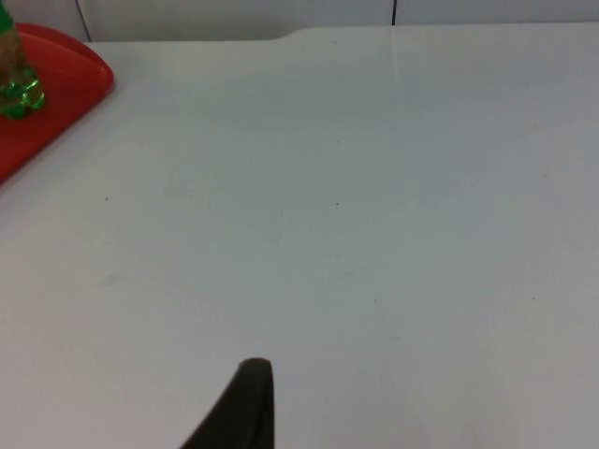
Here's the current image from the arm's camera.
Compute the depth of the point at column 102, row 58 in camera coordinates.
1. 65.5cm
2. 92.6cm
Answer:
1.
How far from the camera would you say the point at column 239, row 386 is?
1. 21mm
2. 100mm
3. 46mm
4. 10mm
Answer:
2.
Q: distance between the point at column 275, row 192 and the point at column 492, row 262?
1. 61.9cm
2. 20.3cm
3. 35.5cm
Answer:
2.
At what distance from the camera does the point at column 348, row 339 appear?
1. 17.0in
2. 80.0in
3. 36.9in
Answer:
1.
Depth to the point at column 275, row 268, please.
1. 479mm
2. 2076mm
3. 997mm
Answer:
1.
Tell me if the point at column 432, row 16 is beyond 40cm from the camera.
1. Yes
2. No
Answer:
1.
